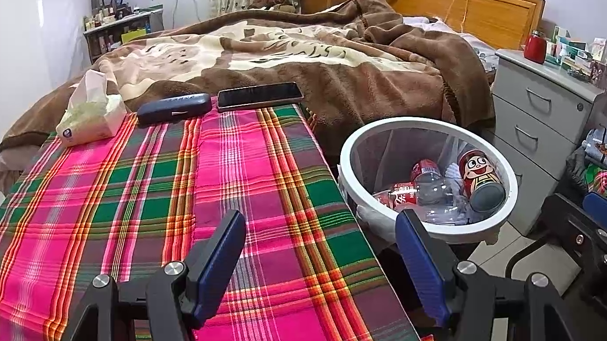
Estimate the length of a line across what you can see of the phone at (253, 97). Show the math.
Actual size ≈ 15.5 cm
Edges: (217, 102), (301, 91)
Size in pixels = √((301 − 217)² + (102 − 91)²) = 85 px
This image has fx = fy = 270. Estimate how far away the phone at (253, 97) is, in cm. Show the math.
Distance from the camera = focal length × actual size ÷ size in pixels = 270 × 15.5 ÷ 85 = 49.2 cm
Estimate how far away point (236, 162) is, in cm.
33.2
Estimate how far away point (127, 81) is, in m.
0.75
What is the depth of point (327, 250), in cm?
22.5
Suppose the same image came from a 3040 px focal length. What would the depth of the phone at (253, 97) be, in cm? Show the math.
Distance from the camera = focal length × actual size ÷ size in pixels = 3040 × 15.5 ÷ 85 = 554.4 cm
